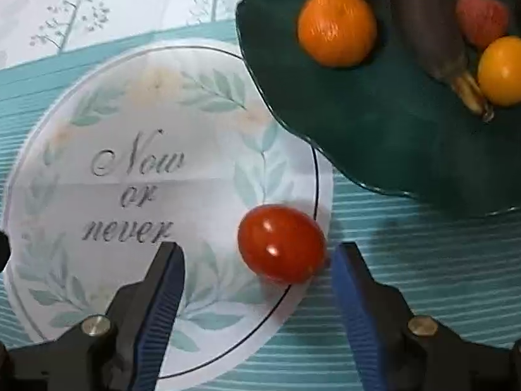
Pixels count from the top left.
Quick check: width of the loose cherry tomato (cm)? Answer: Approximately 3.4 cm
